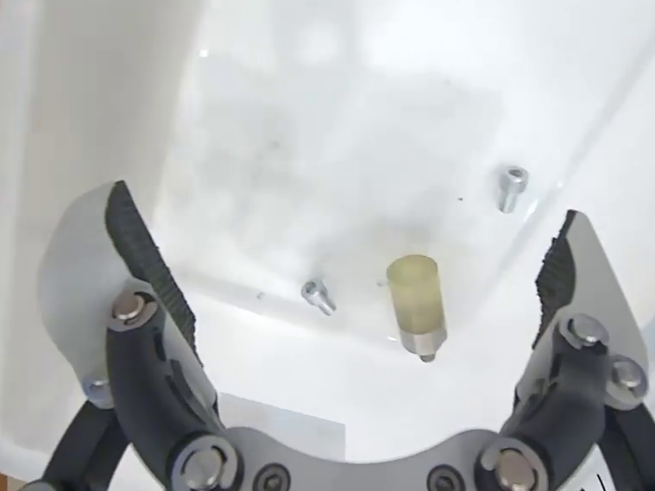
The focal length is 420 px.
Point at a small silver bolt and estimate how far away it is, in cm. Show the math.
Pixel: (513, 179)
Edge pixels: (513, 166), (513, 209)
Size in pixels = 209 - 166 = 43 px
Actual size: about 2.1 cm
Depth = focal length * actual size / size in pixels = 420 * 2.1 / 43 = 20.5 cm
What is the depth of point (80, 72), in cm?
11.2
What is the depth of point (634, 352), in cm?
8.5
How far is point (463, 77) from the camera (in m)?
0.176
